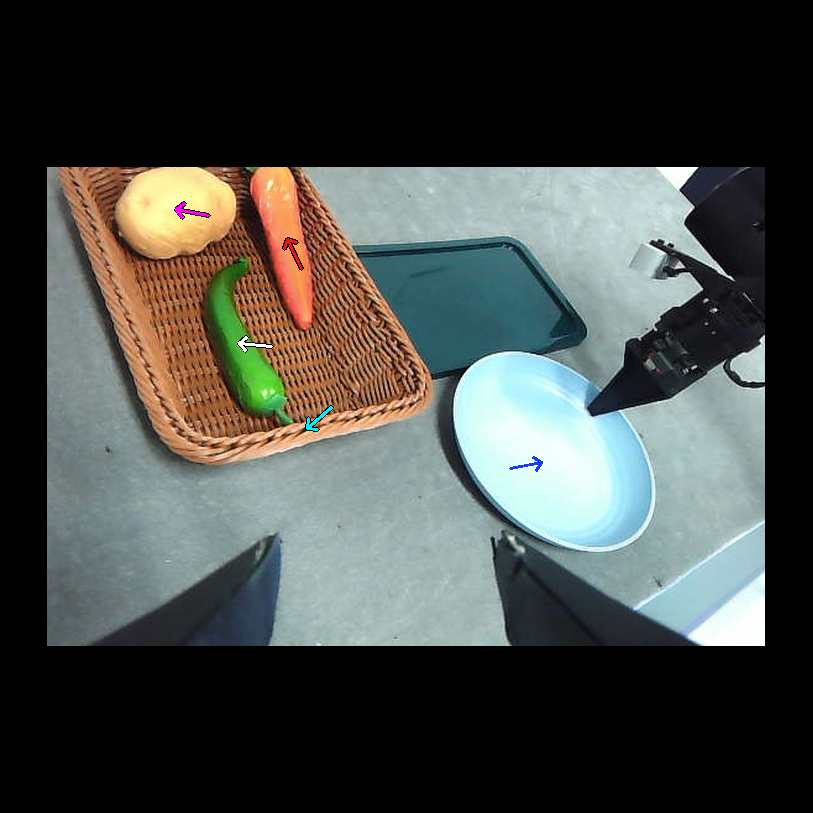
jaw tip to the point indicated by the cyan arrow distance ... 23 cm.
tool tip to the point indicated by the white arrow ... 30 cm.
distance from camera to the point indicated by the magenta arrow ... 41 cm.
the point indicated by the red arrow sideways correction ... Left 8 cm.
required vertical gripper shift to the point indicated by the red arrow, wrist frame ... Up 6 cm.
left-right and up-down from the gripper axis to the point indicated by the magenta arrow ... Left 16 cm; up 8 cm.
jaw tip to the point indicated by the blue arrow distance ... 40 cm.
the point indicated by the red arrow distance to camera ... 45 cm.
